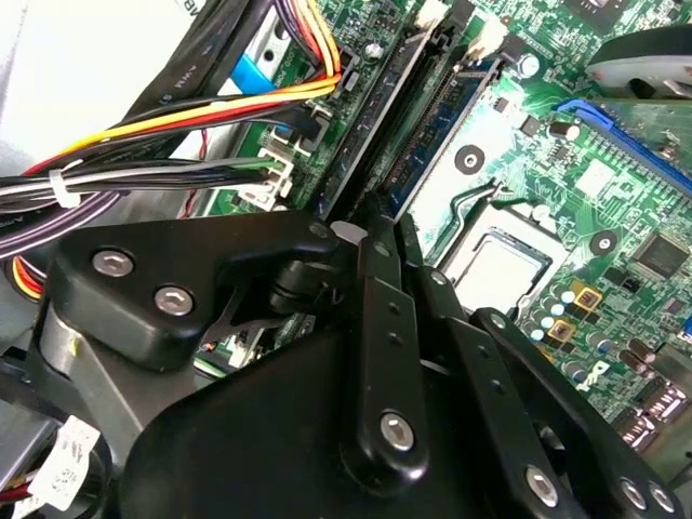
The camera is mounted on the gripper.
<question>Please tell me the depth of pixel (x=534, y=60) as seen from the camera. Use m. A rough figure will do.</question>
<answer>I'd say 0.15 m.</answer>
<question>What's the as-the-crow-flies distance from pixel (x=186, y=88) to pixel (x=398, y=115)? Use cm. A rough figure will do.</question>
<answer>I get 8 cm.</answer>
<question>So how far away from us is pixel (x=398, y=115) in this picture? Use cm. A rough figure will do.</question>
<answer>It's roughly 16 cm from the lens.</answer>
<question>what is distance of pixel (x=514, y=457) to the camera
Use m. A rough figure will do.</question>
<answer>0.07 m, roughly.</answer>
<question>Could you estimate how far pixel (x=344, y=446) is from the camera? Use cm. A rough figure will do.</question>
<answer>I'd estimate 7 cm.</answer>
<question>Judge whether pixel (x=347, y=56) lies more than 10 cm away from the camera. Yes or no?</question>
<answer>Yes.</answer>
